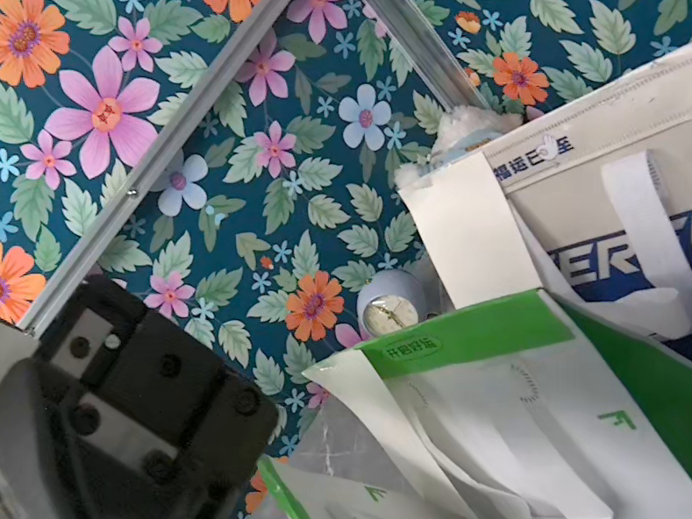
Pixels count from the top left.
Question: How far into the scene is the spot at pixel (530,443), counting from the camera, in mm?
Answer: 314 mm or so.

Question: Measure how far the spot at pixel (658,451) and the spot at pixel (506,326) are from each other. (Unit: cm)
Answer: I get 9.6 cm.

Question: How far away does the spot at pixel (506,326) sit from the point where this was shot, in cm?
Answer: Depth: 29.4 cm.

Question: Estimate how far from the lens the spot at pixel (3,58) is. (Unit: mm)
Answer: About 693 mm from the camera.

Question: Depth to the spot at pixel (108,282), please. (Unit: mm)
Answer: Somewhere near 167 mm.

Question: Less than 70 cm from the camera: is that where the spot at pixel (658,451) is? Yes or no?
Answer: Yes.

